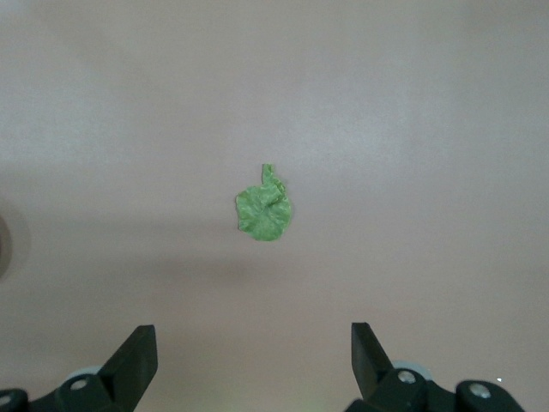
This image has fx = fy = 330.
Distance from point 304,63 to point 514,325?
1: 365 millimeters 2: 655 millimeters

2

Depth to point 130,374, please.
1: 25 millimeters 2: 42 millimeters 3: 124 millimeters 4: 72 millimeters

3

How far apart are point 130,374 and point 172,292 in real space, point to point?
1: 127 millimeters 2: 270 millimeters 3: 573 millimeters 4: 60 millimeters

3

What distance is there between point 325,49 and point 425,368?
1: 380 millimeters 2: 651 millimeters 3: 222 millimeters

2

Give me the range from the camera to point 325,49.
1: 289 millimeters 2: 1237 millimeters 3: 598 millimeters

3

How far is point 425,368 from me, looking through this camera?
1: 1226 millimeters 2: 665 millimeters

2

